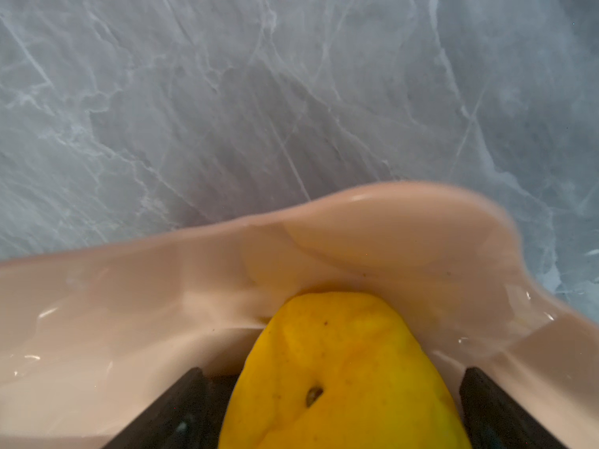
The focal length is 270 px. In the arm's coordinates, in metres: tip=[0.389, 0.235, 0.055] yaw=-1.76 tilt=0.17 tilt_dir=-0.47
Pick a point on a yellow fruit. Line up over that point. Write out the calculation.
Yellow fruit: pixel (337, 358)
Going straight down, the gripper lands at: (331, 312)
Error right in the image ≈ 0.001 m
Error up in the image ≈ 0.023 m, ignoring height (the point only appears below the landing spot because of the viewpoint)
Image right, in the arm's axes = (cos(yaw), sin(yaw)) = (cos(-1.76), sin(-1.76)) = (-0.188, -0.982)
Image up, in the arm's axes = (-sin(yaw), cos(yaw)) = (0.982, -0.188)
Move = error right × image right + error up × image up = 0.001 × (-0.188, -0.982) + 0.023 × (0.982, -0.188) = (0.022, -0.005) m
New position = tip + move = (0.389, 0.235) + (0.022, -0.005) = (0.411, 0.230) m
Distance to move = √(0.022² + (-0.005)²) = 0.023 m
Lined up before the move (within 0.02 m)? 0.023 ≥ 0.02, so no
